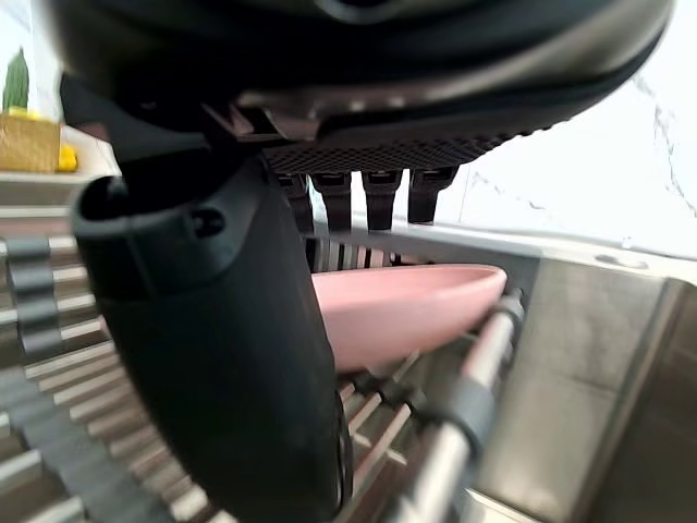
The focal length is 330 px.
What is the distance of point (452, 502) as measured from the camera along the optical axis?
0.07 meters

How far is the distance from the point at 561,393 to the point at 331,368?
0.18m

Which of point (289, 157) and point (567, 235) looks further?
point (567, 235)

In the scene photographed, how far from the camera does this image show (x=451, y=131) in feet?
0.20

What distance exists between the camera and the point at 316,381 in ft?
0.21

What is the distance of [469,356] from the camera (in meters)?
0.11

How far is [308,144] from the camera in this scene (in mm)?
62

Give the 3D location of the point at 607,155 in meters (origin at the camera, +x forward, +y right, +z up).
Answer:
(0.303, 0.232, 0.099)

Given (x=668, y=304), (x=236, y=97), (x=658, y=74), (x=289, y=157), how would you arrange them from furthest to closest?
(x=658, y=74)
(x=668, y=304)
(x=289, y=157)
(x=236, y=97)

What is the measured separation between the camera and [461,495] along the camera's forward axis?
70 mm

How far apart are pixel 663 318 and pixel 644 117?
0.22m

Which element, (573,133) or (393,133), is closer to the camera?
(393,133)

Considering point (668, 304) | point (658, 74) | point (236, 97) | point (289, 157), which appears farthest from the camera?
point (658, 74)

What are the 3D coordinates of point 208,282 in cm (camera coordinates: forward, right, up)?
(4.5, -2.0, -0.3)

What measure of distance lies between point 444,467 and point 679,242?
346mm

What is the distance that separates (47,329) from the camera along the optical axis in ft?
0.51

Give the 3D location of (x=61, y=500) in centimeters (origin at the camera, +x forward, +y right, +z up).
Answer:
(10.4, -9.6, -7.8)

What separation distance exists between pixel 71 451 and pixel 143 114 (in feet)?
0.46

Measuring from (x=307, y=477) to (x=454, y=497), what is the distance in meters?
0.03

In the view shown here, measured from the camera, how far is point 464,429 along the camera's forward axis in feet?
0.26

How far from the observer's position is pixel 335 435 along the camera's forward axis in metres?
0.07

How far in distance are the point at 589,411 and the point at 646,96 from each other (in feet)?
0.91
